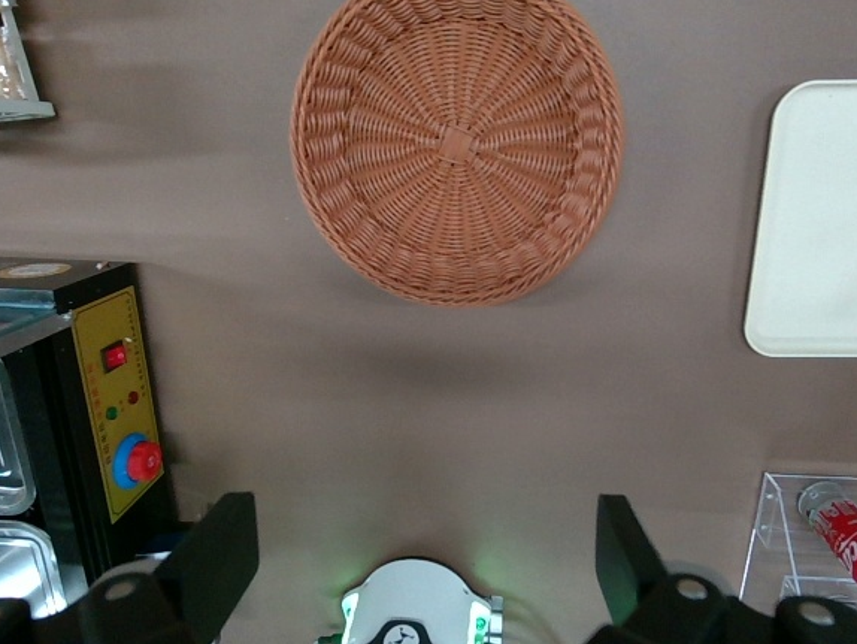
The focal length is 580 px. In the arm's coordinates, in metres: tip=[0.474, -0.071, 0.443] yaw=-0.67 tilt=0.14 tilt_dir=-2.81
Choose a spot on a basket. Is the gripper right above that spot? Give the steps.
Basket: pixel (459, 130)
Spot straight below the gripper: (492, 248)
Gap right in the image ≈ -0.031 m
Gap up in the image ≈ 0.111 m
Image right, in the arm's axes = (cos(yaw), sin(yaw)) = (cos(-0.67), sin(-0.67)) = (0.784, -0.621)
Image up, in the arm's axes = (-sin(yaw), cos(yaw)) = (0.621, 0.784)
Move = gap right × image right + gap up × image up = -0.031 × (0.784, -0.621) + 0.111 × (0.621, 0.784) = (0.045, 0.106) m
Goal = tip + move = (0.474, -0.071) + (0.045, 0.106) = (0.519, 0.035) m
Length of the move = √(0.045² + 0.106²) = 0.115 m
Lined up (within 0.02 m)? 0.115 ≥ 0.02, so no
